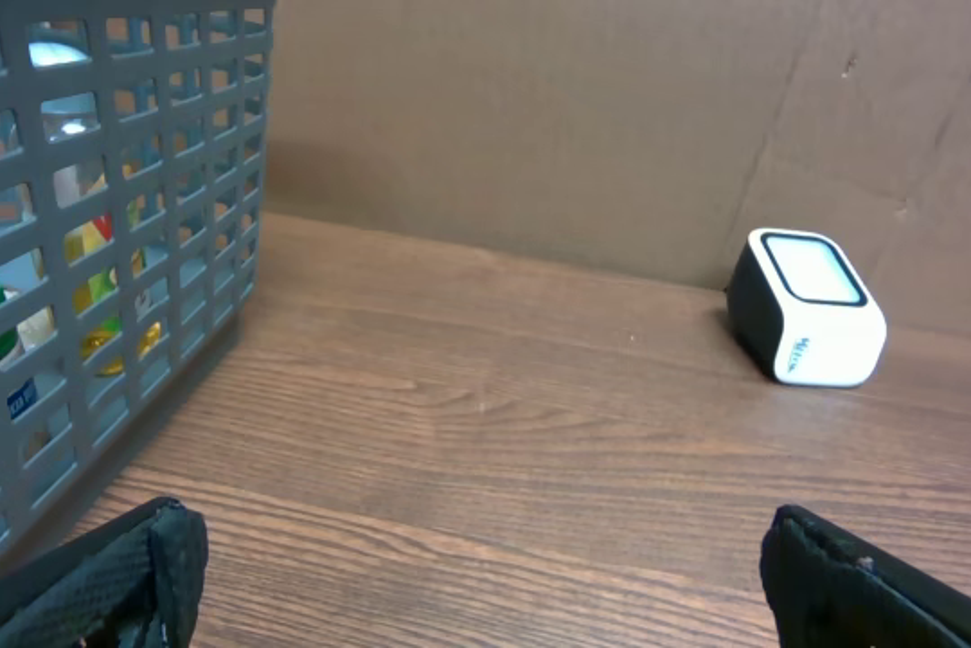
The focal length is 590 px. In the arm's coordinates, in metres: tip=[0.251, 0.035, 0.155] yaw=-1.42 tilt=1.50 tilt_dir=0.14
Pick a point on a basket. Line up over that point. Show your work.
Basket: at (164, 71)
Going straight down, the gripper lands: below the image
Offset right in the image ≈ -0.135 m
Offset up in the image ≈ 0.197 m
Image right, in the arm's axes = (cos(yaw), sin(yaw)) = (cos(-1.42), sin(-1.42)) = (0.150, -0.989)
Image up, in the arm's axes = (-sin(yaw), cos(yaw)) = (0.989, 0.150)
Move = offset right × image right + offset up × image up = -0.135 × (0.150, -0.989) + 0.197 × (0.989, 0.150) = (0.175, 0.163) m
Target = tip + move = (0.251, 0.035) + (0.175, 0.163) = (0.426, 0.198) m
Length of the move = √(0.175² + 0.163²) = 0.239 m
Lined up already (within 0.02 m)? 0.239 ≥ 0.02, so no
